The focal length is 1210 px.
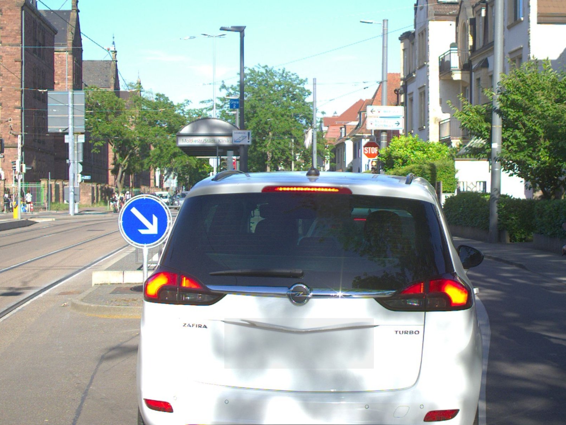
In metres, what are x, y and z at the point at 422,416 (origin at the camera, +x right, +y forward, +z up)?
(0.66, 5.77, -0.96)

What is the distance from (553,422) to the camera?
27.6 ft

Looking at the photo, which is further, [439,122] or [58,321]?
[439,122]

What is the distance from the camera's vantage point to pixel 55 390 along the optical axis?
9.31 metres

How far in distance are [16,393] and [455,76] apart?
58.3 meters

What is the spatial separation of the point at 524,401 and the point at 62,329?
5.87 m

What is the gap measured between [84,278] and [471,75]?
45.5 m

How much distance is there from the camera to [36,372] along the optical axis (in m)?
10.3

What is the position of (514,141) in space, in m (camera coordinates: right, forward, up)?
(6.89, 36.04, 2.10)

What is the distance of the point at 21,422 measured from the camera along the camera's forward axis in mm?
8063

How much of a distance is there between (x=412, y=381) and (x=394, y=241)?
2.22 feet

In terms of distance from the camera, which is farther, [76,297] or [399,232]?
[76,297]

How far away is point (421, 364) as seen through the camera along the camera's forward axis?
230 inches

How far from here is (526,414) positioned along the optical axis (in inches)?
344

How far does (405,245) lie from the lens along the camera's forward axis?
18.6ft

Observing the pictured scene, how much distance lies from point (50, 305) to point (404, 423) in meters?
11.0

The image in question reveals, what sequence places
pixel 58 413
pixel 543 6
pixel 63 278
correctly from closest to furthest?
1. pixel 58 413
2. pixel 63 278
3. pixel 543 6

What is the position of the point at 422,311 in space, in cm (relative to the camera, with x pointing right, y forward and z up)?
(66, 576, -47)

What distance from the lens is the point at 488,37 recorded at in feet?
204

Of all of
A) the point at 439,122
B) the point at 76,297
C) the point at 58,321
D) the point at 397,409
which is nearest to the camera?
the point at 397,409

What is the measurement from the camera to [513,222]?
34354 millimetres

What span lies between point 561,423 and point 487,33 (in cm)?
5566

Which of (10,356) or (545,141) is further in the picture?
(545,141)
